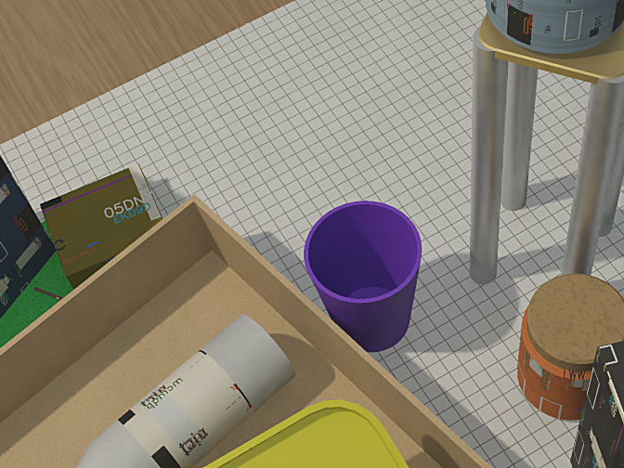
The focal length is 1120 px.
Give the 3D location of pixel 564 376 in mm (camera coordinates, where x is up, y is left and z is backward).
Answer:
(-93, -165, -734)

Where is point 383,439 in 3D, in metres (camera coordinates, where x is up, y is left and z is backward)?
(-0.128, -0.045, -0.700)

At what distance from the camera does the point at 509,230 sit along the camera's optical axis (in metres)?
0.885

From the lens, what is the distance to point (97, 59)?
1989mm

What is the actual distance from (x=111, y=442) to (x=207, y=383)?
7.5 cm

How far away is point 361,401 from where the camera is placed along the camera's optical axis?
82.0 cm

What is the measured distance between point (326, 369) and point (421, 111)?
25.0cm

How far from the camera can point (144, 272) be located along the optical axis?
0.854 m

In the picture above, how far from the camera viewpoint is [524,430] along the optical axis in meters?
0.798

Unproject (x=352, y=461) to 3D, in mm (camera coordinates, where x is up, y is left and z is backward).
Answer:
(-142, -25, -702)

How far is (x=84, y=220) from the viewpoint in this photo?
35.35 inches

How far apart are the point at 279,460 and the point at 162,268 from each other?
0.739 feet

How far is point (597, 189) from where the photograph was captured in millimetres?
699

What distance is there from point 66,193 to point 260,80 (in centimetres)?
20.1

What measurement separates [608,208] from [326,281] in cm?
21.9

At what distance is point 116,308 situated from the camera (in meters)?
0.858

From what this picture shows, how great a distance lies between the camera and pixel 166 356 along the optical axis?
33.76 inches

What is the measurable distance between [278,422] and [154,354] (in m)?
0.113
